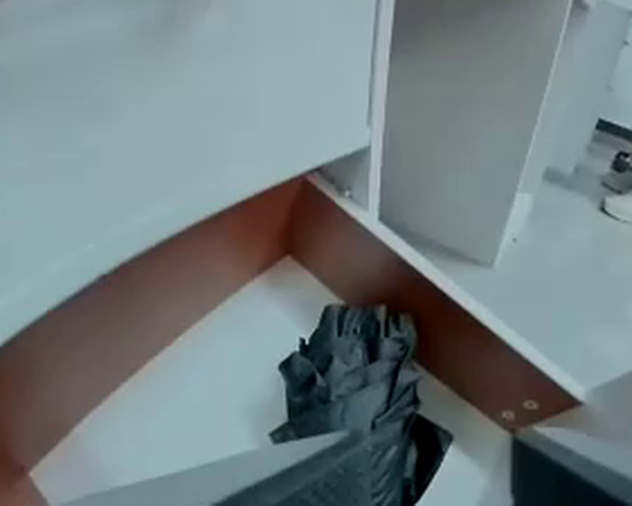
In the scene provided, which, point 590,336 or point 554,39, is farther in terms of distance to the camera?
point 590,336

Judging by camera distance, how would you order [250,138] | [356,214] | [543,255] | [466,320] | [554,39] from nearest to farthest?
1. [250,138]
2. [466,320]
3. [356,214]
4. [554,39]
5. [543,255]

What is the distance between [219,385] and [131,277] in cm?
10.4

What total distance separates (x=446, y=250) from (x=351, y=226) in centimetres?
65.5

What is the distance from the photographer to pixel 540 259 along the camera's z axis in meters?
0.783

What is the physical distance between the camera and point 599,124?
5.895ft

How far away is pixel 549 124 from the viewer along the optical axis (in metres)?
0.696

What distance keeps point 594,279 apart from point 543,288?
0.192 m

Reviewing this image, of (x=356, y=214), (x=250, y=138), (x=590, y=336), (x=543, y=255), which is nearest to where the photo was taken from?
(x=250, y=138)

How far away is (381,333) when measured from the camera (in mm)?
224

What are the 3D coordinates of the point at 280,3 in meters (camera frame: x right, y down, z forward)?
(-0.021, -0.102, 0.130)

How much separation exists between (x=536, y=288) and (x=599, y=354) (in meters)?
0.224

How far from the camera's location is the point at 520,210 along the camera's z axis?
0.871 m

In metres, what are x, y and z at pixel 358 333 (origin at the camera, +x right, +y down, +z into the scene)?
(0.027, 0.054, 0.224)

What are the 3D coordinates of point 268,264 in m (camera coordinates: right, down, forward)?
(-0.042, 0.010, 0.316)

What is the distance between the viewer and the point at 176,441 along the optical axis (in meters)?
0.227

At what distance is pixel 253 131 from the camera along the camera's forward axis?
0.154m

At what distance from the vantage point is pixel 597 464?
0.048 meters

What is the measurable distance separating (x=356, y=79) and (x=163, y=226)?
127 millimetres

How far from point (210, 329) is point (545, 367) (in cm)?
26.0

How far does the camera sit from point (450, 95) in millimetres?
645

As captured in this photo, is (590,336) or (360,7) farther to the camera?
(590,336)

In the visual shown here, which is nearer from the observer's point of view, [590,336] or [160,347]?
[160,347]
